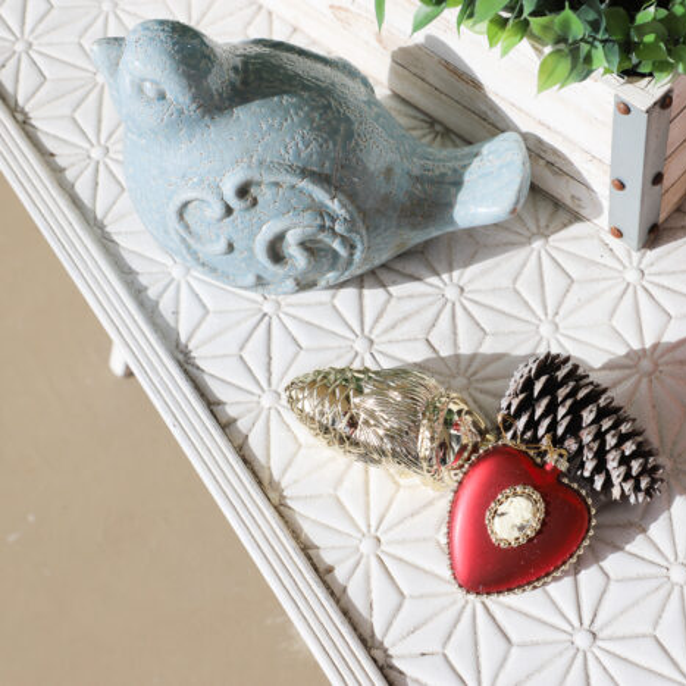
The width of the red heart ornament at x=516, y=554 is 7 centimetres.
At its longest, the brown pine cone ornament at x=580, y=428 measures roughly 9 centimetres.
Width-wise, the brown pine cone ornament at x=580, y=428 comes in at 4 centimetres.
